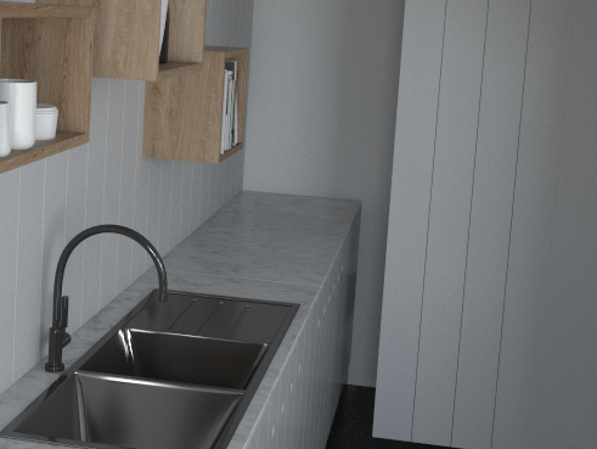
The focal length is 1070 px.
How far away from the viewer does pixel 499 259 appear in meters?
4.14

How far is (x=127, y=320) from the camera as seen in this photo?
9.74 ft

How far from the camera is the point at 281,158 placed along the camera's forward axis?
5.07 m

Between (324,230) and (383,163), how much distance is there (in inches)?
31.1

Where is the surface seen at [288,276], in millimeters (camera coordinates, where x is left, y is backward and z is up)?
(32, -3574, -170)

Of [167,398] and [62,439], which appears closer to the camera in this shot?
[62,439]

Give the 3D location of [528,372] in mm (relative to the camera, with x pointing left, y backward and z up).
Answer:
(-874, -4210, -559)

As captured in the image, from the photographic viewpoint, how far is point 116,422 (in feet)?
8.25

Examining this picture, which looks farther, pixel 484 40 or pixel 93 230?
pixel 484 40

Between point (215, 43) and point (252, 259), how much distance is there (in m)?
0.97

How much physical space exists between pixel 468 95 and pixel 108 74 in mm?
2009

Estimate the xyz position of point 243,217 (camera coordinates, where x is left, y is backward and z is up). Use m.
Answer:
(0.23, -4.49, 0.03)

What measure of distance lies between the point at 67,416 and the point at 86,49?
2.98ft

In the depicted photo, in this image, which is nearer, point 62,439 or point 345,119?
point 62,439

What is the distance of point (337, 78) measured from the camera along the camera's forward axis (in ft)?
16.3

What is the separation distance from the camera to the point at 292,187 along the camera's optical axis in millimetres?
5087

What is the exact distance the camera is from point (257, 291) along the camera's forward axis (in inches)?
133

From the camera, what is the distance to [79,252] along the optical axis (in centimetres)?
282

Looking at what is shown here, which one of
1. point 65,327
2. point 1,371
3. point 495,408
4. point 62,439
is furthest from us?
point 495,408

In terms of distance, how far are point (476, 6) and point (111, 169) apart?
1657mm

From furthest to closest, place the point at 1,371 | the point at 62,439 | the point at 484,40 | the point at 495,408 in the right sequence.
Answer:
the point at 495,408 > the point at 484,40 > the point at 1,371 > the point at 62,439

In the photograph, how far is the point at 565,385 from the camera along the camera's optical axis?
4197 millimetres

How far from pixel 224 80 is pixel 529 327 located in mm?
1630
